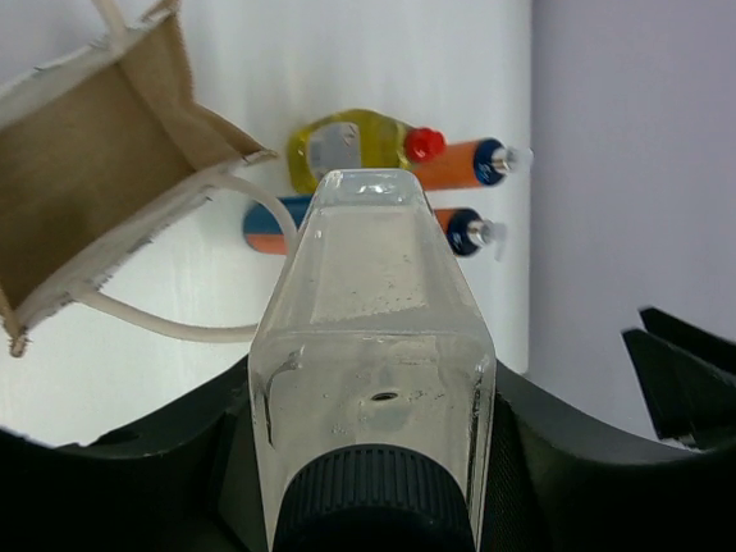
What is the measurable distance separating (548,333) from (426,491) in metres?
0.869

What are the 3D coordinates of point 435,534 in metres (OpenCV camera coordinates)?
(0.011, 0.041, 0.079)

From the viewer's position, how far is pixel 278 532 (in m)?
0.082

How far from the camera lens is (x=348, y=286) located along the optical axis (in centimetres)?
11.7

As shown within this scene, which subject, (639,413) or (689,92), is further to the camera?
(639,413)

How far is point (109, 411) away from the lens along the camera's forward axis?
46.6cm

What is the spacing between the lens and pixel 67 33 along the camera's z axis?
0.423m

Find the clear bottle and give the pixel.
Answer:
[374,354]

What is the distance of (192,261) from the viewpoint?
1.658 feet

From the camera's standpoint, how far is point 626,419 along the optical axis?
799 mm

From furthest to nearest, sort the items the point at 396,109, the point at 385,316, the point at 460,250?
the point at 396,109
the point at 460,250
the point at 385,316

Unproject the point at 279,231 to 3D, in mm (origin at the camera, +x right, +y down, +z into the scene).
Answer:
(-86, -44, 488)

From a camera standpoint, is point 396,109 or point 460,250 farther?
point 396,109

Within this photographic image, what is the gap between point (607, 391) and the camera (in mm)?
819

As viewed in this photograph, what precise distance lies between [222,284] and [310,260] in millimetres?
417

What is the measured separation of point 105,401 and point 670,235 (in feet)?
2.473

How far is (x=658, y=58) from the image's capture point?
2.335 feet
